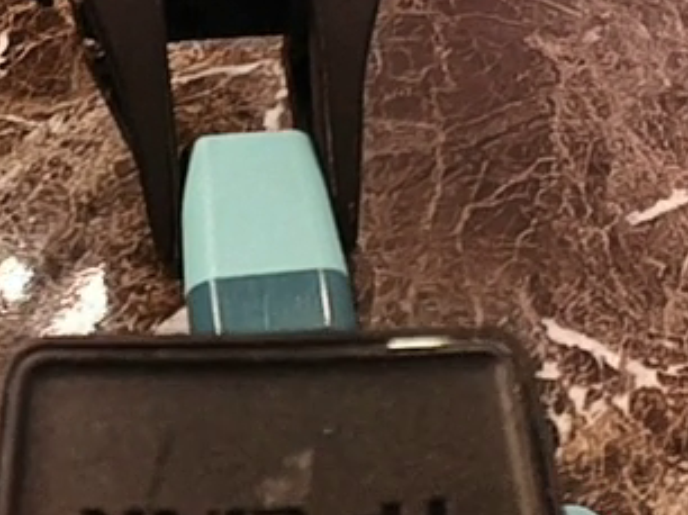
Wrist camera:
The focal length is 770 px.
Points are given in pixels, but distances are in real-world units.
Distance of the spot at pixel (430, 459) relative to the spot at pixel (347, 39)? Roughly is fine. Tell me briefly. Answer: Estimated: 9cm.
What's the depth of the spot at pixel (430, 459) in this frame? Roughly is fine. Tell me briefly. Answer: Somewhere near 7cm.
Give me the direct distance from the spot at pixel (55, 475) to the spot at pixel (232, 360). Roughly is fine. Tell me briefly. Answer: I get 2cm.
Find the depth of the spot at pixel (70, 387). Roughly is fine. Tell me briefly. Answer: About 7cm.
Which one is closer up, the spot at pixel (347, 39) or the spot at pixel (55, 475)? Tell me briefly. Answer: The spot at pixel (55, 475) is the nearer one.
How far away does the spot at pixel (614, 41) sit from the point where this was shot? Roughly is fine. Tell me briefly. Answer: Roughly 30cm.
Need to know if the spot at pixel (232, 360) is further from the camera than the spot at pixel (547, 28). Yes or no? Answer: No
